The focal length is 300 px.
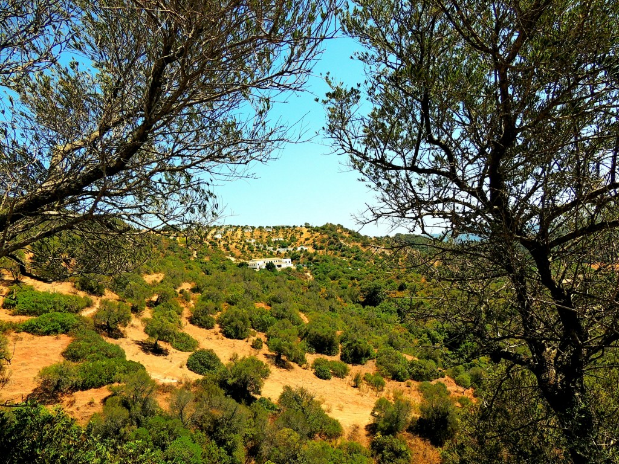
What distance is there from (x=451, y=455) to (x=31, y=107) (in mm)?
11002

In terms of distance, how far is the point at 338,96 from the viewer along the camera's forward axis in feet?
13.6

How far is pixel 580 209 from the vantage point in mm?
3014

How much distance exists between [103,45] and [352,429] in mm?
15057

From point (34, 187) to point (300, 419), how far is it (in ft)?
39.3

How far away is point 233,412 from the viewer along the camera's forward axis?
10.6 metres

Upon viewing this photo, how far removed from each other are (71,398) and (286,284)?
23628mm

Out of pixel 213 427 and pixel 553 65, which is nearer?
pixel 553 65

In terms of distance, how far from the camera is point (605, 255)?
9.36ft

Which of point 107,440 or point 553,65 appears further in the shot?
point 107,440

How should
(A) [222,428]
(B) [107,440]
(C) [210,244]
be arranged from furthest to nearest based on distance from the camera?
1. (C) [210,244]
2. (A) [222,428]
3. (B) [107,440]

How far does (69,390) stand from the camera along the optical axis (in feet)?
32.1

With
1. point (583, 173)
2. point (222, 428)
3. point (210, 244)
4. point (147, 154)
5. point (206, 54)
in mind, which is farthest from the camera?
point (210, 244)

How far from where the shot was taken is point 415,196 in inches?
129

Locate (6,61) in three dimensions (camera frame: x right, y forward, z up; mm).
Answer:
(-3331, 3314, 1870)

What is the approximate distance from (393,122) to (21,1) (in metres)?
4.34

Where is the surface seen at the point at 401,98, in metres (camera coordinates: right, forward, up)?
(1.18, 3.88, 1.72)

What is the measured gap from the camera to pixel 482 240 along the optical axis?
329cm

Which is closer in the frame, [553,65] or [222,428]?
[553,65]

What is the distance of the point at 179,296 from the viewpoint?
2189 cm

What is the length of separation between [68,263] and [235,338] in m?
16.9

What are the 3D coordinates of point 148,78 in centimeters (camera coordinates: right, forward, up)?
(-183, 343, 175)

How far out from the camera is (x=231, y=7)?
2.93 m
